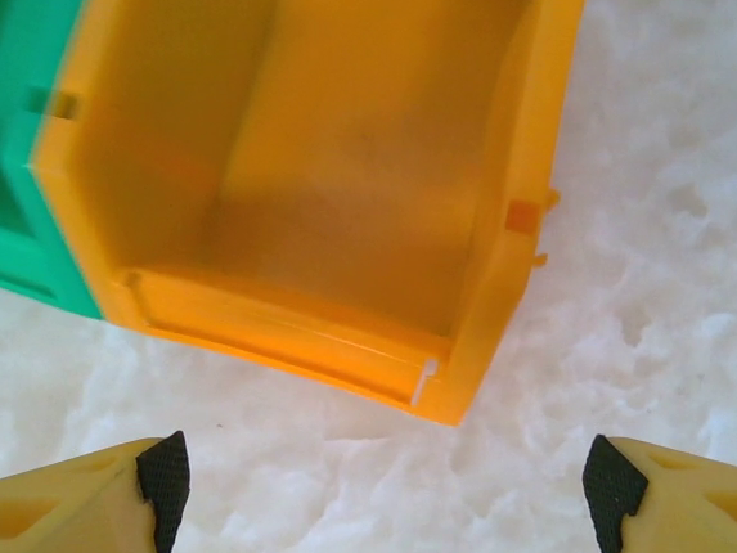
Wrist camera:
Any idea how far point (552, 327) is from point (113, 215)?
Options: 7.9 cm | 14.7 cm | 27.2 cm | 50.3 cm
14.7 cm
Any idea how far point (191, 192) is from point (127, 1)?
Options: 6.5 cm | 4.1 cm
6.5 cm
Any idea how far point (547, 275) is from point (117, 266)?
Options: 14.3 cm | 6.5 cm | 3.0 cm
14.3 cm
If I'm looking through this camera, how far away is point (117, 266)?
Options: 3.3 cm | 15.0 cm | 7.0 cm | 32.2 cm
15.0 cm
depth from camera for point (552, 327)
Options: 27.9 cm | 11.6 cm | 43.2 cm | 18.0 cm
18.0 cm
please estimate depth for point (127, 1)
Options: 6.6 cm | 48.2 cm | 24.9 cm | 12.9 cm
12.9 cm
